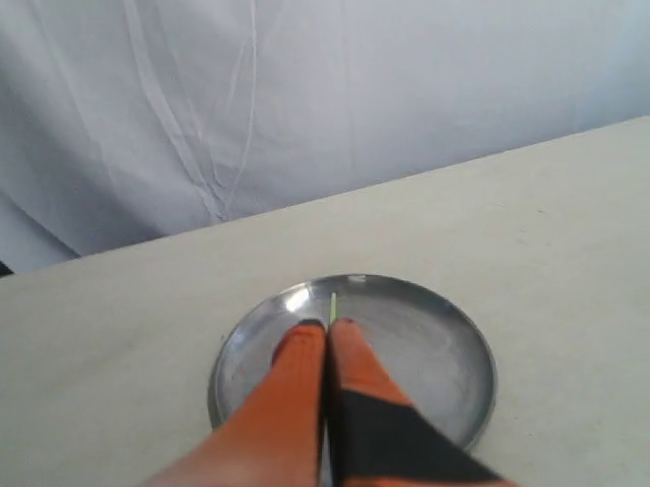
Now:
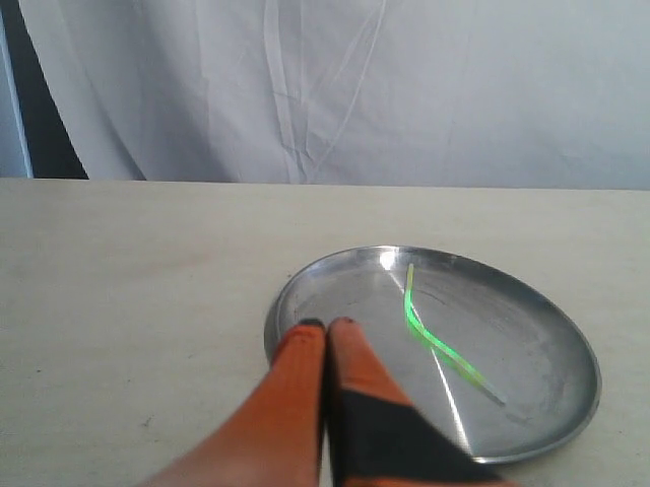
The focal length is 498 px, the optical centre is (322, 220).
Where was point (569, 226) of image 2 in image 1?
[465, 207]
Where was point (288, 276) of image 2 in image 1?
[222, 338]
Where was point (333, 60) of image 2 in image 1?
[220, 92]
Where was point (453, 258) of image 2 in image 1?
[364, 278]
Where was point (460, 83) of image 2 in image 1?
[346, 85]
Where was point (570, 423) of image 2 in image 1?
[475, 423]
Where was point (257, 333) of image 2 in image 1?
[202, 411]
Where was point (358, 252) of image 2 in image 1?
[280, 296]
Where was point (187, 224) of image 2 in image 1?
[115, 305]
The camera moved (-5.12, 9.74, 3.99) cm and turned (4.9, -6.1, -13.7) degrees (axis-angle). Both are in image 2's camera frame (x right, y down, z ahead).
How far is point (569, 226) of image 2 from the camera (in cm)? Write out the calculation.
In image 1: (465, 207)
Lens distortion: small
Corrected for the turn = (465, 207) rotated by (-4.9, 6.1, 13.7) degrees = (519, 292)
Parallax in y = 292 − 226 = 66 px
Pixels from centre = 292 − 220 = 72 px
Depth = (focal length × move down − pixels from centre × move ahead) ÷ parallax = (498 × 9.74 − 72 × 3.99) ÷ 66 = (4850.52 − 287.28) ÷ 66 = 4563.24 ÷ 66 = 69.1 cm
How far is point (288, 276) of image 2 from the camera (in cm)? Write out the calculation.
In image 1: (222, 338)
Lens distortion: small
Corrected for the turn = (222, 338) rotated by (-4.9, 6.1, 13.7) degrees = (244, 360)
Parallax in y = 360 − 276 = 84 px
Pixels from centre = 360 − 220 = 140 px
Depth = (focal length × move down − pixels from centre × move ahead) ÷ parallax = (498 × 9.74 − 140 × 3.99) ÷ 84 = (4850.52 − 558.6) ÷ 84 = 4291.92 ÷ 84 = 51.1 cm
